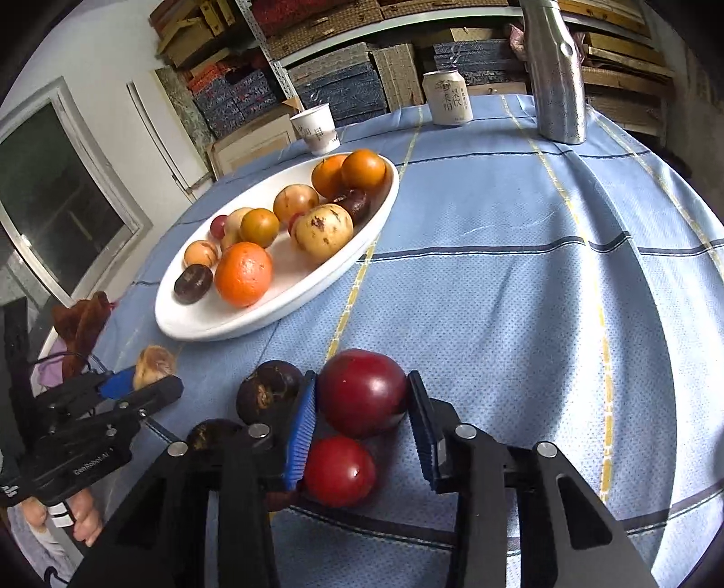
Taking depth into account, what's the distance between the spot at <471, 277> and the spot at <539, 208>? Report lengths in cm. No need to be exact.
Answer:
9
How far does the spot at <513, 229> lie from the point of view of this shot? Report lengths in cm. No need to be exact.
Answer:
17
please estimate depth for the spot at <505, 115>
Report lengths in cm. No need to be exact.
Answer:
33
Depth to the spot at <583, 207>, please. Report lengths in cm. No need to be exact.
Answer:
16
